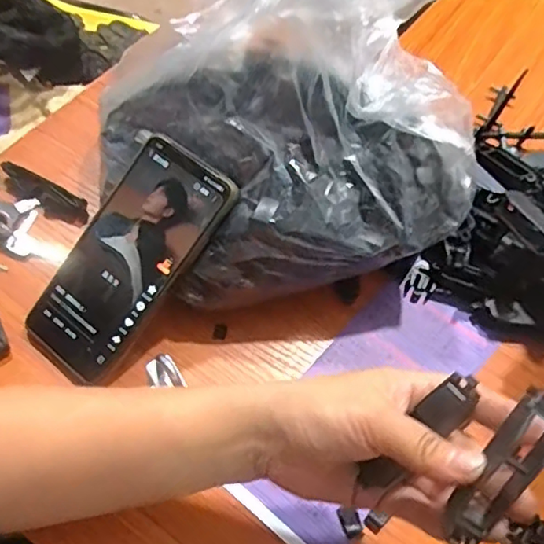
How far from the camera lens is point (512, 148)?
0.568 metres

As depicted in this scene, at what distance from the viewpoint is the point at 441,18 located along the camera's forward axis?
674mm

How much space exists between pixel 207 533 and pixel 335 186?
24.0cm

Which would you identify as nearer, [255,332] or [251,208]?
[251,208]

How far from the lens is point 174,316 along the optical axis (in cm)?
39.4

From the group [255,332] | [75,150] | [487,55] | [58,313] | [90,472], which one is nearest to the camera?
[90,472]

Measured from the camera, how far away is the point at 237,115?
37.2 centimetres

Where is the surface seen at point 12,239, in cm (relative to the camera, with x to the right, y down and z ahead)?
(-20.6, -2.5, 43.6)

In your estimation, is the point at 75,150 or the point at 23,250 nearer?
the point at 23,250

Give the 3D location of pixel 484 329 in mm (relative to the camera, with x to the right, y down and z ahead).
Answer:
(159, 47, 449)

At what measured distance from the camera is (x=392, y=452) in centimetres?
25.5

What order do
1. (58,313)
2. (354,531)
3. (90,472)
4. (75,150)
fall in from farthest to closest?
(75,150) → (58,313) → (354,531) → (90,472)

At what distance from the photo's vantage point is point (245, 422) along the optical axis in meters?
0.280

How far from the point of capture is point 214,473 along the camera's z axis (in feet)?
0.934

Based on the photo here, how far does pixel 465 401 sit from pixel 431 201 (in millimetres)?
179

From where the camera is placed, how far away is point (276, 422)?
10.71 inches

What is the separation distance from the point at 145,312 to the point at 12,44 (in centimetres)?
64.7

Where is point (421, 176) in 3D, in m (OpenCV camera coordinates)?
(0.103, -0.064, 0.426)

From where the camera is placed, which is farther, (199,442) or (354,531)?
(354,531)

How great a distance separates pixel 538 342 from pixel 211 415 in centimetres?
28.1

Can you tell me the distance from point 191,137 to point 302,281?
5.00 inches

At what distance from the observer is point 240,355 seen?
417mm

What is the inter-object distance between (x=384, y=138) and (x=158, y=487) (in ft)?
0.879
